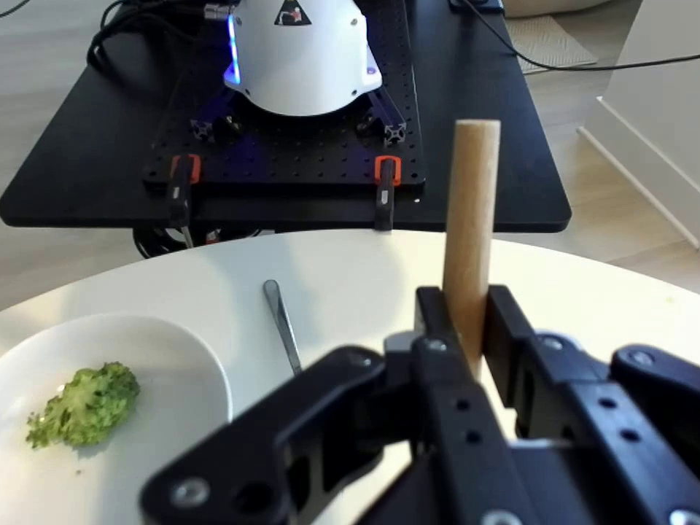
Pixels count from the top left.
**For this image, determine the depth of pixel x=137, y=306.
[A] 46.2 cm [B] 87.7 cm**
[A]

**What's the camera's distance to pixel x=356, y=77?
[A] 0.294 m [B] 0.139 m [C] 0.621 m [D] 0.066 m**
[C]

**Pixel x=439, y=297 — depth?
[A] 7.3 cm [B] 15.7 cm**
[B]

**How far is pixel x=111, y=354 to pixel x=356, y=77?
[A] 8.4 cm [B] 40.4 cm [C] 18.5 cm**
[B]

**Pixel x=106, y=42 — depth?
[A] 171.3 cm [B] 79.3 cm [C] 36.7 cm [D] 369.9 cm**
[B]

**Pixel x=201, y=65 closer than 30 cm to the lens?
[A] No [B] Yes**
[A]

